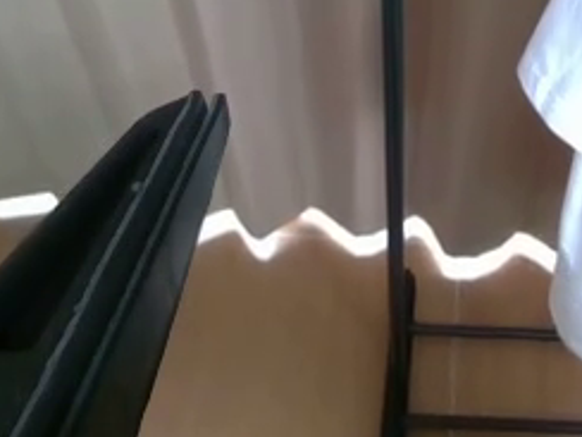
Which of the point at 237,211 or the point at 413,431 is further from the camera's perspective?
the point at 237,211

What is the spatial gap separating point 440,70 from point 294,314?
1.705 feet

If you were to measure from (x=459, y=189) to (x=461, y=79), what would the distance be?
9.35 inches

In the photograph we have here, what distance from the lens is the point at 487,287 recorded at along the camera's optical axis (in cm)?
140.3

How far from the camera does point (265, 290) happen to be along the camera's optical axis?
1.470m

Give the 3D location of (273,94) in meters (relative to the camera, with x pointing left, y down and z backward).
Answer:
(0.024, -0.199, -1.259)

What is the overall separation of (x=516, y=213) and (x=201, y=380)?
607 mm

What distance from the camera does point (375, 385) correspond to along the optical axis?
4.264 feet

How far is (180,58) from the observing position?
1240mm

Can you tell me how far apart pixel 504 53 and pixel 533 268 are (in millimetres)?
481

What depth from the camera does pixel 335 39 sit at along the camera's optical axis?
114.6 cm

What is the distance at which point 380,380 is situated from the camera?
51.23 inches

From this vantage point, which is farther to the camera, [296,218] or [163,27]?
[296,218]

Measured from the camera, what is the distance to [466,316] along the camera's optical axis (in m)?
1.367

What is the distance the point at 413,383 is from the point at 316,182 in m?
0.393

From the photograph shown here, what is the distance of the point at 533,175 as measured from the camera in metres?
1.305

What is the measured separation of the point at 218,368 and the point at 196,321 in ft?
0.373

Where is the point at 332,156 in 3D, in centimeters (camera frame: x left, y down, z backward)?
(-7.5, -10.8, -134.7)

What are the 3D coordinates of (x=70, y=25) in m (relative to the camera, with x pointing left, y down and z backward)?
(0.325, -0.295, -1.247)

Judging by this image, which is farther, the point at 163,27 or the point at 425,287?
the point at 425,287

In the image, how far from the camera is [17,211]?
1668mm
